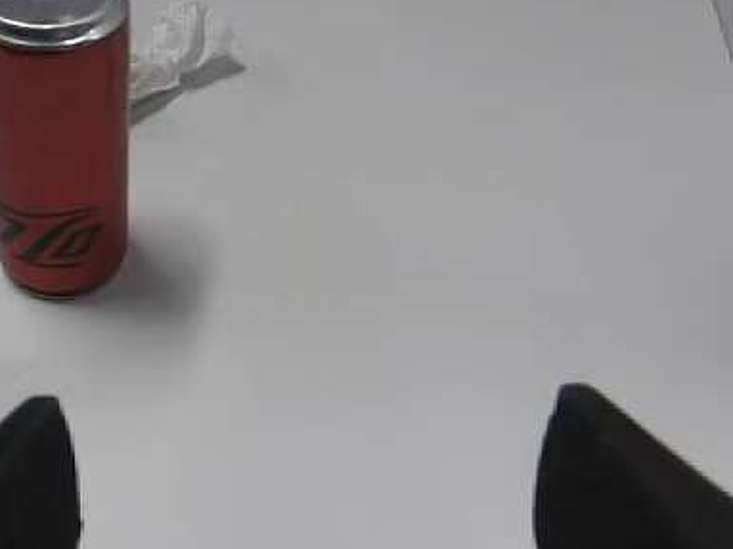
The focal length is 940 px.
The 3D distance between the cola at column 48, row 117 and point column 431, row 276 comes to 196 mm.
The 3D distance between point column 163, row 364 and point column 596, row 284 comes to 209 mm.
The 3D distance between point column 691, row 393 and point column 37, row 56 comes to 308 mm.
